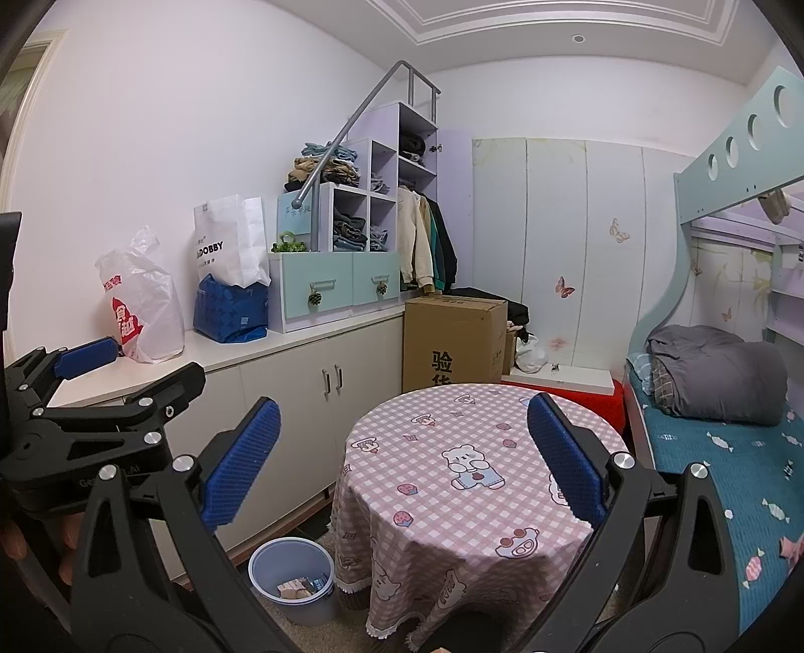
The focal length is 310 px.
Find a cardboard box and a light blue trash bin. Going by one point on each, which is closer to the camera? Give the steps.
Cardboard box: pixel (509, 359), depth ~ 167.3 cm
Light blue trash bin: pixel (280, 561), depth ~ 65.7 cm
Depths: 65.7 < 167.3
Closer to the camera: light blue trash bin
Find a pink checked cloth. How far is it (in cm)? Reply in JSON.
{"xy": [450, 511], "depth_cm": 36.9}
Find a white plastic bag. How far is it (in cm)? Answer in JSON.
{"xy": [230, 227], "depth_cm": 89.5}
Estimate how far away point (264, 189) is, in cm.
128.4
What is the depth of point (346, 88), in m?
1.605
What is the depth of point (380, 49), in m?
1.628
